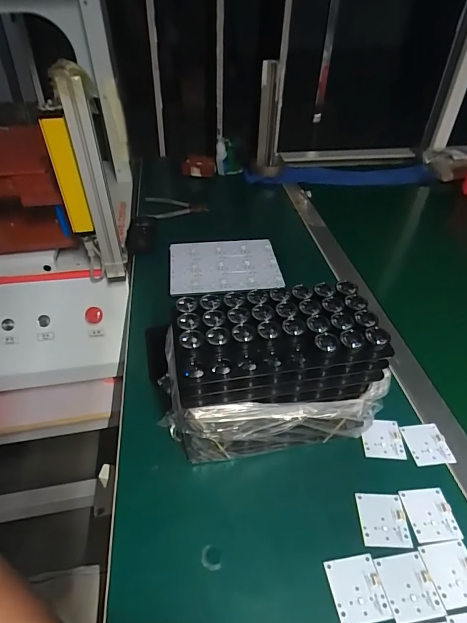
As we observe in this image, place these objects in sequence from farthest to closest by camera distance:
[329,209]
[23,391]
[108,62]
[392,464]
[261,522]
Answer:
[329,209], [108,62], [23,391], [392,464], [261,522]

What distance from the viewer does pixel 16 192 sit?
620mm

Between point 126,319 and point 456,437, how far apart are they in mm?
537

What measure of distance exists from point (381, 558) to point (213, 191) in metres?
0.85

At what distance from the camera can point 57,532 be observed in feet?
3.13

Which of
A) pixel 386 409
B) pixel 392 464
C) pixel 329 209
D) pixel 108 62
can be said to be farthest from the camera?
pixel 329 209

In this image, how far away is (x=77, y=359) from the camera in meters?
0.69

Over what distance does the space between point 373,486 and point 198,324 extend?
0.802 ft

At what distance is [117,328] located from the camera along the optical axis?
69.7 centimetres

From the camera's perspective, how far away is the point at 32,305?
0.68m

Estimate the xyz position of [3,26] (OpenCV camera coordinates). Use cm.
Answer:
(-58.5, -72.5, 98.2)

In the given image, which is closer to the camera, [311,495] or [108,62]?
[311,495]

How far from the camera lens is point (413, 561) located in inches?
13.56

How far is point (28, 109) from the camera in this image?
3.937 feet

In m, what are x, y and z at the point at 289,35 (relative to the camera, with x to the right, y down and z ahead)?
(0.144, -0.712, 0.997)

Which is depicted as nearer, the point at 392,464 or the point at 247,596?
the point at 247,596

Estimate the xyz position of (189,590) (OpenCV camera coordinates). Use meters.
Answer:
(-0.037, 0.235, 0.325)

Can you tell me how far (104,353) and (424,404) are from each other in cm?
51.7

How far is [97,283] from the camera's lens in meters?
0.69

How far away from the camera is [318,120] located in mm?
1244

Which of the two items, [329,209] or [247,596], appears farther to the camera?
[329,209]

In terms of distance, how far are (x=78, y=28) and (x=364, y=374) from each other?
894mm

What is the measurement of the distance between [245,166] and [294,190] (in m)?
0.14
